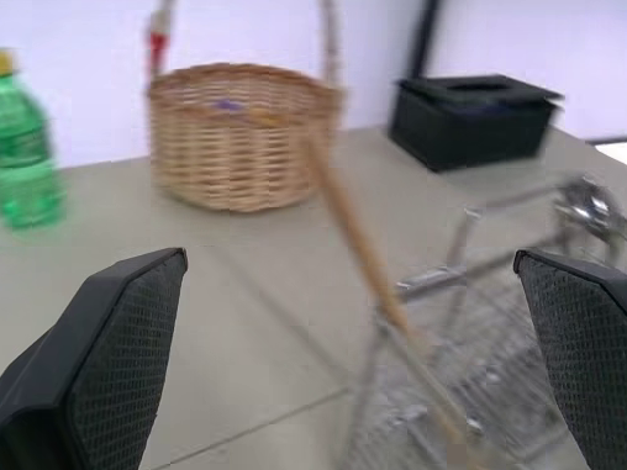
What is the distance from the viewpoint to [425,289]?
8.96 inches

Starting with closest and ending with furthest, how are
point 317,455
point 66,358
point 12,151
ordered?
point 66,358, point 317,455, point 12,151

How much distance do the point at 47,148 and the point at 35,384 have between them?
451 mm

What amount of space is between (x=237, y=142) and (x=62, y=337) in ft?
1.344

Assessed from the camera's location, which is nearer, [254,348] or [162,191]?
[254,348]

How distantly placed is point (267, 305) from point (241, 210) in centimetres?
13.3

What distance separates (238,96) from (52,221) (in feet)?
0.870

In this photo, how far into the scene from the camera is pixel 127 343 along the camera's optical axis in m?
0.072

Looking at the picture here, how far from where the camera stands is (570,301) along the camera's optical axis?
0.083 meters

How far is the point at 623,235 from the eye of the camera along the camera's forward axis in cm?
30.3

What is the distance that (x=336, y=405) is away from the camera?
330mm

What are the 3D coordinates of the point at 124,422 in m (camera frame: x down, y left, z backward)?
(0.027, 0.028, -0.071)

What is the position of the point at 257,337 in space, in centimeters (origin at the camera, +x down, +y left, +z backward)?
(7.8, 4.3, -37.0)

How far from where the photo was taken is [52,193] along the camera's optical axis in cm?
45.4

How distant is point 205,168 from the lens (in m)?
0.482

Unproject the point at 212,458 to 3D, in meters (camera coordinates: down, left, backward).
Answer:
(0.134, 0.060, -0.292)

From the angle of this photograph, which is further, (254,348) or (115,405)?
(254,348)

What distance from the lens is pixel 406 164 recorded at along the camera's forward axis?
0.650 meters

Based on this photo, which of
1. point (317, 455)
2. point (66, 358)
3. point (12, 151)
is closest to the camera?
point (66, 358)

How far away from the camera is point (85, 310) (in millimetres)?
69

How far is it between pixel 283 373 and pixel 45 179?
0.947 ft

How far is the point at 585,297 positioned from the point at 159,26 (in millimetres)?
486

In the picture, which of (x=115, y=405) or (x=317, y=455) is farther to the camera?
(x=317, y=455)
